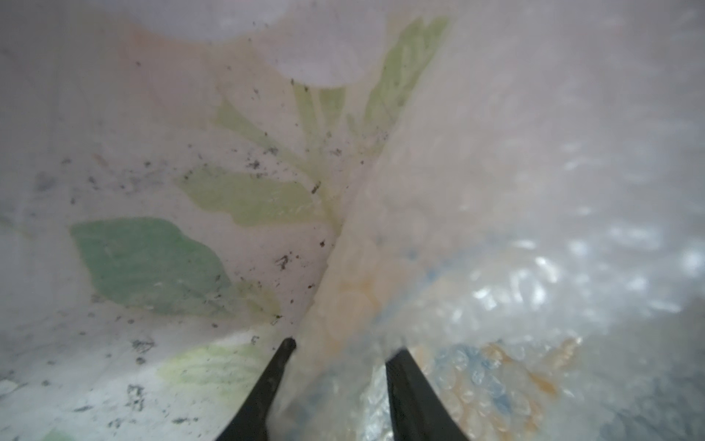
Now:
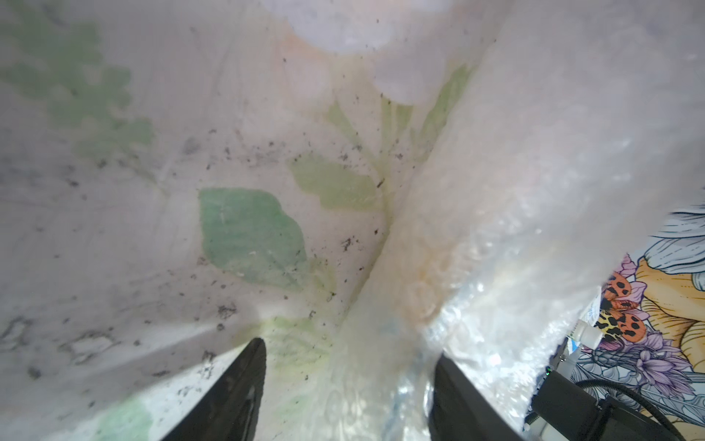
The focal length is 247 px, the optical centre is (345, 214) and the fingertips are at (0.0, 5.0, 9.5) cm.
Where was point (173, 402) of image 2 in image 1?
[106, 434]
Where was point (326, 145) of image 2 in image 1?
[224, 155]
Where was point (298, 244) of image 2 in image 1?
[216, 269]
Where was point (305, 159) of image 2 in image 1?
[199, 174]
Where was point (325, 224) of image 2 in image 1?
[246, 243]
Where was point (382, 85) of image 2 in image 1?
[289, 69]
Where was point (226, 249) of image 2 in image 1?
[124, 284]
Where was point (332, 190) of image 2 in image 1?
[247, 205]
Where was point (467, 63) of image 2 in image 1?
[422, 17]
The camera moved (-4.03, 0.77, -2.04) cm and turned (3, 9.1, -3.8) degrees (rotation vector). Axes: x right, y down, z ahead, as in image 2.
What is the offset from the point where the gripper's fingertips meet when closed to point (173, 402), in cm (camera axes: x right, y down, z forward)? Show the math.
In image 1: (106, 434)
Lens distortion: small
Corrected for the turn = (106, 434) rotated by (-3, -9.1, 3.8) degrees = (-23, 487)
Parallax in x = -23 - 173 = -196 px
Pixels from centre = -23 - 345 = -368 px
Depth = (focal length × move right - pixels from centre × move ahead) / parallax = (247 × (-4.03) - (-368) × (-2.04)) / (-196) = (-995.41 - 750.72) / (-196) = -1746.13 / (-196) = 8.9 cm
Right of the camera ≈ -6.2 cm
Down from the camera ≈ 6.4 cm
From the fingertips = (right, down, depth) - fingertips = (-6.2, 6.4, 8.9) - (0.0, 5.0, 9.5) = (-6.2, 1.4, -0.6) cm
Is that point where the fingertips would close? no
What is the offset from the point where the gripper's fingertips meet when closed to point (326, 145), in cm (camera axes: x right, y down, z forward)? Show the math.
In image 1: (224, 155)
Lens distortion: small
Corrected for the turn = (224, 155) rotated by (-3, -9.1, 3.8) degrees = (177, 154)
Parallax in x = 177 - 326 = -149 px
Pixels from centre = 177 - 345 = -168 px
Depth = (focal length × move right - pixels from centre × move ahead) / parallax = (247 × (-4.03) - (-168) × (-2.04)) / (-149) = (-995.41 - 342.72) / (-149) = -1338.13 / (-149) = 9.0 cm
Right of the camera ≈ -0.7 cm
Down from the camera ≈ -2.3 cm
From the fingertips = (right, down, depth) - fingertips = (-0.7, -2.3, 9.0) - (0.0, 5.0, 9.5) = (-0.7, -7.3, -0.5) cm
Is that point where the fingertips would close? no
